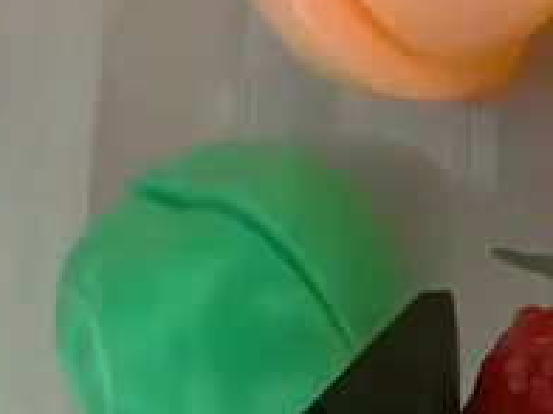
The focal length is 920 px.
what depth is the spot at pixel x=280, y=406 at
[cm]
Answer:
11.6 cm.
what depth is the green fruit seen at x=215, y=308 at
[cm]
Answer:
11.8 cm.
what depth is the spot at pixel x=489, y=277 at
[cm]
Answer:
14.8 cm.
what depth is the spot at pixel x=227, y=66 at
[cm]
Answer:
16.8 cm.
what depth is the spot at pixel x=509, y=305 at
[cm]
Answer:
14.7 cm.
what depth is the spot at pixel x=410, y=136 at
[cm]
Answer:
15.4 cm.
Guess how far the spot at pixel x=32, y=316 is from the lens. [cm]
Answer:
18.8 cm.
